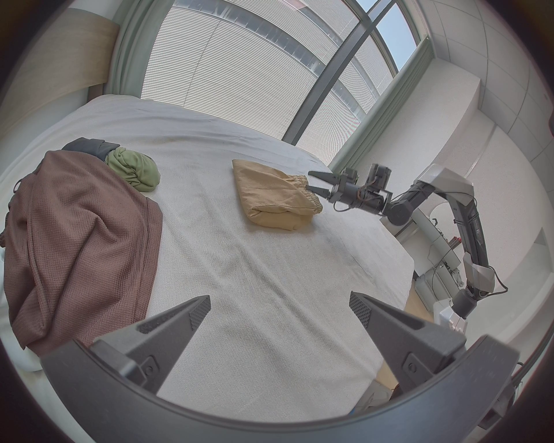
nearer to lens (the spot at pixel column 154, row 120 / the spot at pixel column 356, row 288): the spot at pixel column 356, row 288
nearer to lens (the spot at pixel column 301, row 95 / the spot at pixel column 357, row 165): the spot at pixel column 301, row 95
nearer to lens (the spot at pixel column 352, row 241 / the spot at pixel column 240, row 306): the spot at pixel column 240, row 306
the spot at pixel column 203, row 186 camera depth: 320 millimetres
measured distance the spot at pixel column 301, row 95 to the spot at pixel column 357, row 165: 1233 millimetres
